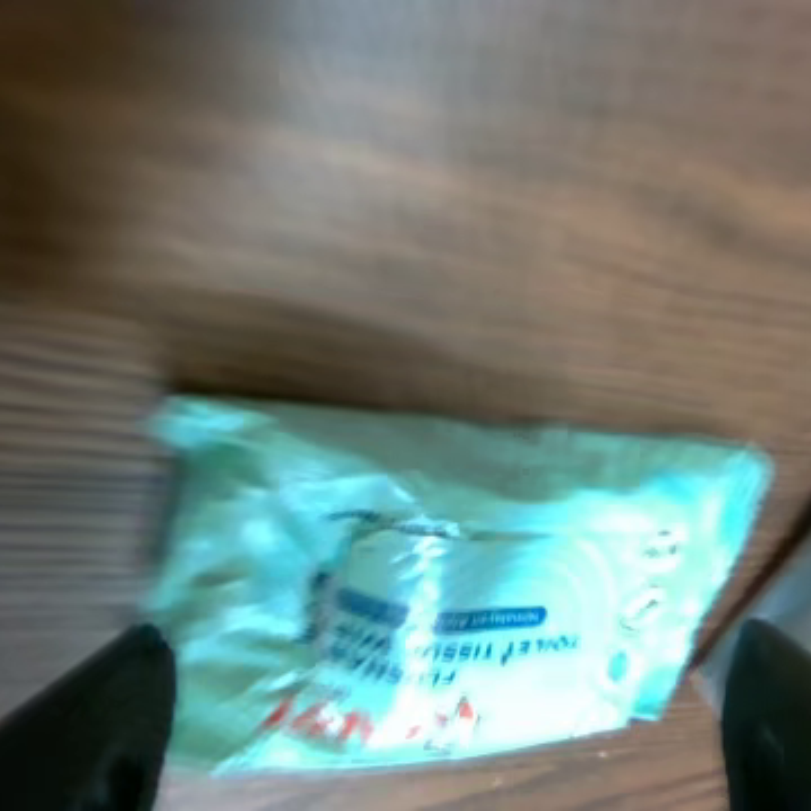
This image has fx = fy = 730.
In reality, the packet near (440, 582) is 2.8 inches wide.
